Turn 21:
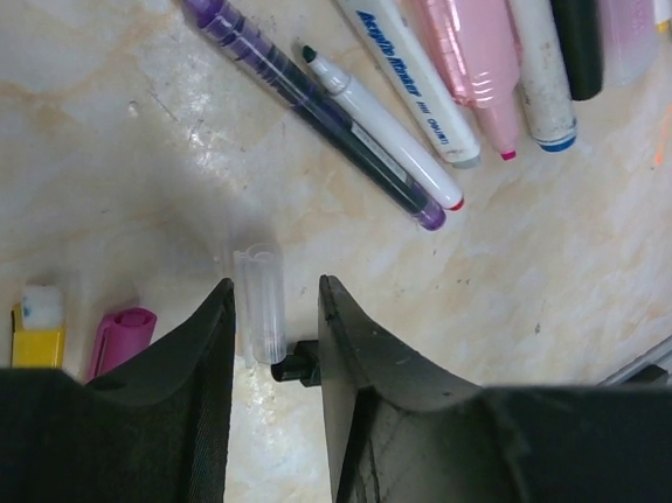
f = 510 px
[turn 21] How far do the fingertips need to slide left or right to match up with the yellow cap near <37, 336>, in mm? 59 mm to the left.
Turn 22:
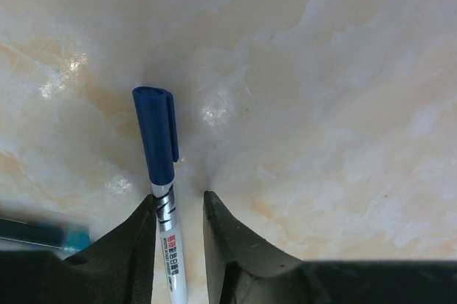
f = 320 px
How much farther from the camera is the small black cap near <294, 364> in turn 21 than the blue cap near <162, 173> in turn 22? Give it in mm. 40 mm.
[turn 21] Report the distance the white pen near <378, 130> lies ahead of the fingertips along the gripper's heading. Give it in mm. Roughly 37 mm.
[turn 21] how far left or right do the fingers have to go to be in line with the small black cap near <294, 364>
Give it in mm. 5 mm to the right.
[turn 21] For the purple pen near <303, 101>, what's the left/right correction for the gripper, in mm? 6 mm to the right.
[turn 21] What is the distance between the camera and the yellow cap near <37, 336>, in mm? Roughly 122 mm.
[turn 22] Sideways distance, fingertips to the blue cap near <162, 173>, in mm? 8 mm to the left.
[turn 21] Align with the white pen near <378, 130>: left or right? Right.
